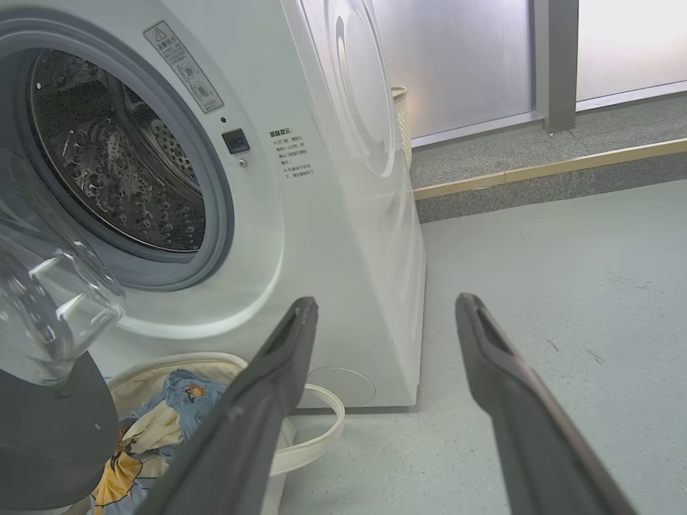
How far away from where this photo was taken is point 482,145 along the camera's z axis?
1158 millimetres

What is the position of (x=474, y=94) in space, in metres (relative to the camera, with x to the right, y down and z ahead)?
(0.460, -0.575, 1.198)

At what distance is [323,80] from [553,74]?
0.988 m

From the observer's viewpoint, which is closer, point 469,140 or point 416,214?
point 416,214

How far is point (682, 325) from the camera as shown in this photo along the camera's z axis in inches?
21.25

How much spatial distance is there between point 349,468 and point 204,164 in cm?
47.4

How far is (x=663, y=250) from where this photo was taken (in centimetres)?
69.1

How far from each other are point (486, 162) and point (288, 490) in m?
0.971

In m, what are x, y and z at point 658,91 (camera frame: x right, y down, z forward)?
(1.025, -0.546, 1.016)

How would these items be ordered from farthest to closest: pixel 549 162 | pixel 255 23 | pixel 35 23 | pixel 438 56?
pixel 438 56, pixel 549 162, pixel 35 23, pixel 255 23

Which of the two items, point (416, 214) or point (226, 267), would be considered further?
point (416, 214)

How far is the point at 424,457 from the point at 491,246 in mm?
569

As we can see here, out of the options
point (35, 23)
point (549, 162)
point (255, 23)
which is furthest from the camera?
point (549, 162)

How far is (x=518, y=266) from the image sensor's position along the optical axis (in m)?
0.804

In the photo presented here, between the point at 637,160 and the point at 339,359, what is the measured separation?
0.949 meters

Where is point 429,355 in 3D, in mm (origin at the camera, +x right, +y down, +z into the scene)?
(165, 189, 670)

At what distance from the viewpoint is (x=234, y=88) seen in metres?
0.323

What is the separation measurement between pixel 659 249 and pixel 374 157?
0.695 metres

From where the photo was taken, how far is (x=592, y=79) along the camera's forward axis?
1.052 m

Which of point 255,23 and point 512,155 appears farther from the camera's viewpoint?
point 512,155

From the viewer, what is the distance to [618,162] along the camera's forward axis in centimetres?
86.5

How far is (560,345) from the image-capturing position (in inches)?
23.50

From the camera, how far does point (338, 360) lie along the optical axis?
522mm
